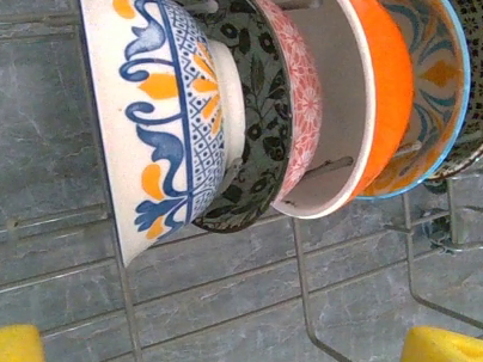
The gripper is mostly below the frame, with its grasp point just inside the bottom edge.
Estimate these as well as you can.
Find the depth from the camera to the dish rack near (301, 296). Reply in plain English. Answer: The dish rack near (301, 296) is at a depth of 33.2 cm.
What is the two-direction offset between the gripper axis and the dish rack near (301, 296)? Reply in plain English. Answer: In the gripper frame, pointing the fingers straight at the dish rack near (301, 296) calls for a shift of 5.6 cm to the right and 15.2 cm down.
